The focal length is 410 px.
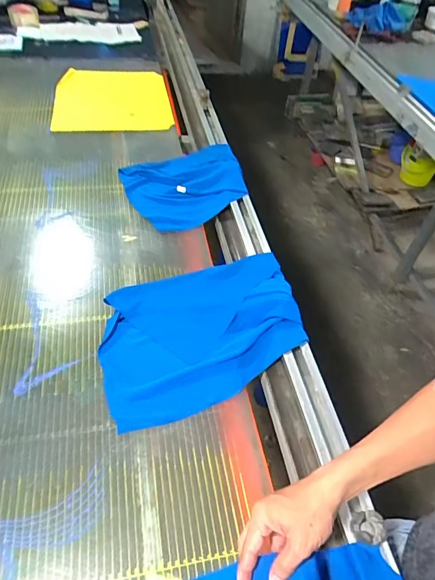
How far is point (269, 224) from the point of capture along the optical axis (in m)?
2.027

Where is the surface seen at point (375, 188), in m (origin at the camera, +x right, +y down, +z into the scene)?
(0.815, -0.525, 2.106)

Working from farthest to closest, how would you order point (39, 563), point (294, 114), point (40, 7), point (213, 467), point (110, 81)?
point (294, 114) > point (40, 7) > point (110, 81) > point (213, 467) > point (39, 563)

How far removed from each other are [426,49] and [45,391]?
2050 millimetres

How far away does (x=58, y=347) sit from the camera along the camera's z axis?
0.692 m

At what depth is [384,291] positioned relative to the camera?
180.6cm

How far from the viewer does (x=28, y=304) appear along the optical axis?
0.741 metres

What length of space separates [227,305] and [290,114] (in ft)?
6.046

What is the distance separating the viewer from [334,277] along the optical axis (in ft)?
6.082

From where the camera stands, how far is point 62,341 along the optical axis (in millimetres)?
699

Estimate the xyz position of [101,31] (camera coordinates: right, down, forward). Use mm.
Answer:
(-460, -1025, 1613)

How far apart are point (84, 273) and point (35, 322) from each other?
5.26 inches

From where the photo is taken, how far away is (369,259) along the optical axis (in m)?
1.915

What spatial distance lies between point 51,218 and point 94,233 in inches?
4.30

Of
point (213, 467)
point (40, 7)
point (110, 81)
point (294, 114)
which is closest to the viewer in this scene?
point (213, 467)

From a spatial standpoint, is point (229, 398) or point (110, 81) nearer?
point (229, 398)

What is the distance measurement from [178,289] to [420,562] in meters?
0.532

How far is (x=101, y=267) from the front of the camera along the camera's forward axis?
810mm

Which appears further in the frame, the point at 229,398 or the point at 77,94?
the point at 77,94

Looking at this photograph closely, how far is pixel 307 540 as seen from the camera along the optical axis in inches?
17.59

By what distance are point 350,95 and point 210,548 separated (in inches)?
93.39

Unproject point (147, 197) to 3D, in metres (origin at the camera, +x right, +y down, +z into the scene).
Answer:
(-0.162, -0.215, 0.944)

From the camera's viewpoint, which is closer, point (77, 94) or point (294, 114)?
point (77, 94)
